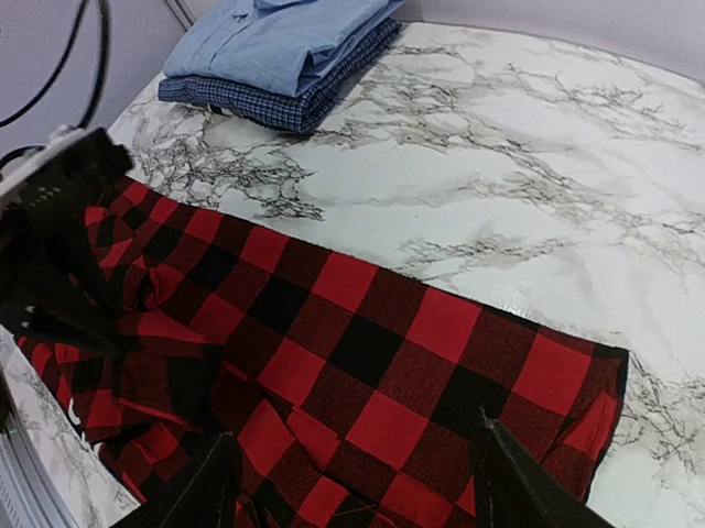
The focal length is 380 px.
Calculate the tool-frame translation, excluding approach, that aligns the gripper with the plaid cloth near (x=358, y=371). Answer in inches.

right by 0.4 inches, down by 3.2 inches

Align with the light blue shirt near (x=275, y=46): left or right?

left

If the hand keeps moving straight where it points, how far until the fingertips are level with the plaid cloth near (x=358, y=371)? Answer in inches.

~4.8 inches

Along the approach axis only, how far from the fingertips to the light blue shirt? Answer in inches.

~13.1 inches

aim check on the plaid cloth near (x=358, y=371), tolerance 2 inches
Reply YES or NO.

NO

